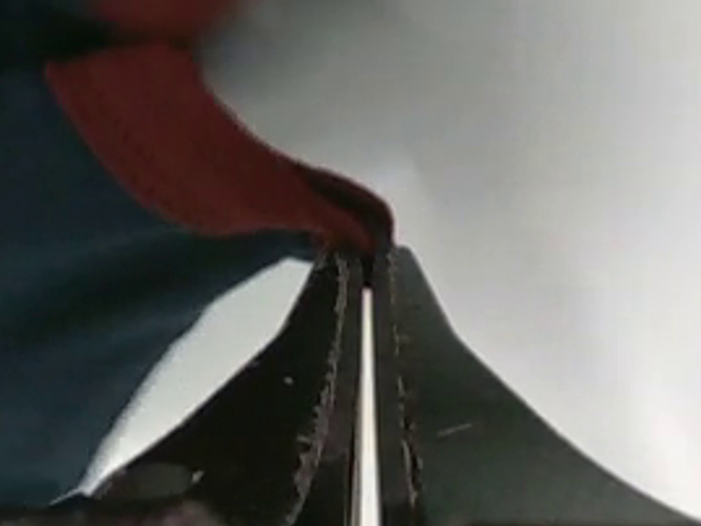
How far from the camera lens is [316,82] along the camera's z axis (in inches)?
7.12

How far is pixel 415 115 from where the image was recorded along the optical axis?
0.584 feet

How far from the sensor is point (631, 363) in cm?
18.1

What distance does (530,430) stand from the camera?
0.081 meters

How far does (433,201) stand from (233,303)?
4.0 centimetres

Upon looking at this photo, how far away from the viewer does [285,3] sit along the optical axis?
17.8cm

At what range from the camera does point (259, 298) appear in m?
0.183

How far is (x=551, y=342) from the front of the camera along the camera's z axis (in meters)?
0.184

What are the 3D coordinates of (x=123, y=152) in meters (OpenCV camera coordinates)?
(-0.038, -0.018, 0.172)

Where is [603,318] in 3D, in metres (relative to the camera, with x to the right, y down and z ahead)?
(0.045, 0.010, 0.180)

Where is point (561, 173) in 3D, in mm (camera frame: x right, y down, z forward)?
(36, -15, 174)

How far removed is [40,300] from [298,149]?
5.3cm

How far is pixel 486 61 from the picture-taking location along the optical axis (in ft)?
0.563

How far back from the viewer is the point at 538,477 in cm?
7.1
